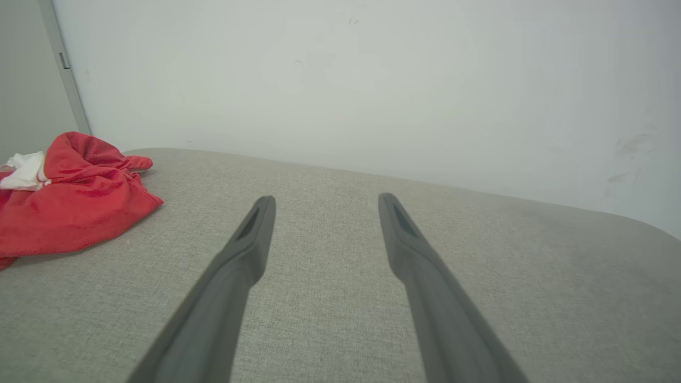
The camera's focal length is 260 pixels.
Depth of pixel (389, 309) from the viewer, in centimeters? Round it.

24

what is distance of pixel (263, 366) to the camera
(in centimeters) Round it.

19

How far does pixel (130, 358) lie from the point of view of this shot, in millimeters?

177

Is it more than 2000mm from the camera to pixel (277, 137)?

No

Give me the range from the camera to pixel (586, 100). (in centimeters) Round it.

58

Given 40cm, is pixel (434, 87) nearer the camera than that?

No

